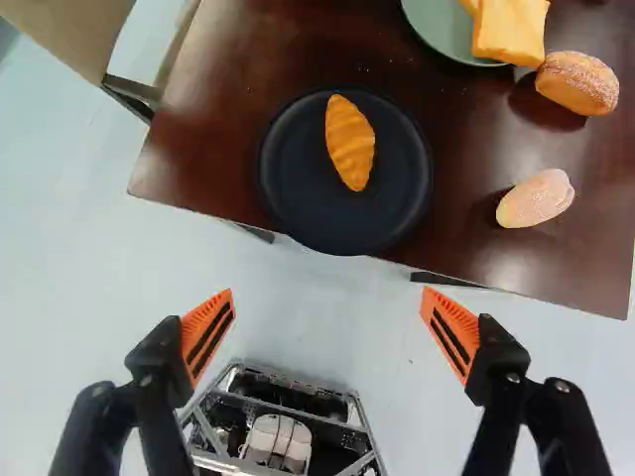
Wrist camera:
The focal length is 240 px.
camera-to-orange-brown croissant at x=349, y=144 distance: 12 inches
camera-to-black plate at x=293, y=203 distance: 13 inches
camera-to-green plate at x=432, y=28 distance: 15 inches
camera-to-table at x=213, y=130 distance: 14 inches
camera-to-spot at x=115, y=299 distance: 39 inches
